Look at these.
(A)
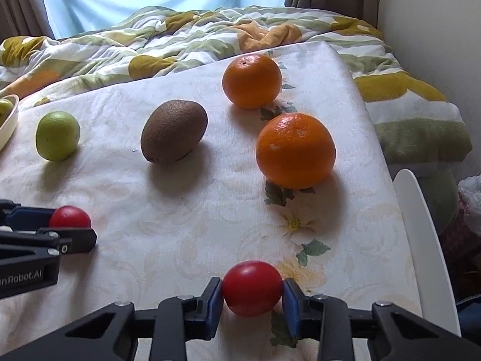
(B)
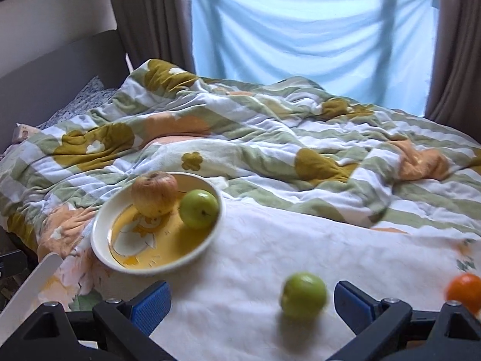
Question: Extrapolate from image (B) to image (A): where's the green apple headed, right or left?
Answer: left

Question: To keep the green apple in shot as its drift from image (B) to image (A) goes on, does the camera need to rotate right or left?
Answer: left

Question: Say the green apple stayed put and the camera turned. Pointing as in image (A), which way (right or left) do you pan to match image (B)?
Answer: left

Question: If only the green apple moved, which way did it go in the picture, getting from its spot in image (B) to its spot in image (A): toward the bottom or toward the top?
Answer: toward the top

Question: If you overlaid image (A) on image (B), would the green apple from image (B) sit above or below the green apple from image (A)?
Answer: below

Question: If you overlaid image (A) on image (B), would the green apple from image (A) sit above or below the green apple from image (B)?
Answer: above

